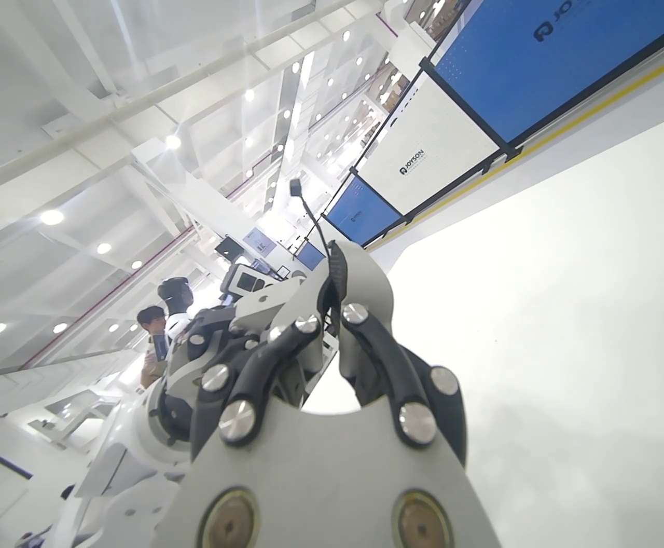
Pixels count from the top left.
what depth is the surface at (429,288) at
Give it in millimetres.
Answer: Around 443 mm.
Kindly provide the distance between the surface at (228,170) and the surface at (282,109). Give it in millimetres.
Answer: Around 2486 mm.
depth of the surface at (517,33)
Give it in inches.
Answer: Around 60.7 in.
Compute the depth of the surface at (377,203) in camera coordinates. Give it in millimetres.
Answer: Around 3210 mm.
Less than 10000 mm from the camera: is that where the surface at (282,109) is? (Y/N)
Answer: Y.
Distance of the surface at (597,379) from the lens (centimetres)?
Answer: Around 17.0 cm.
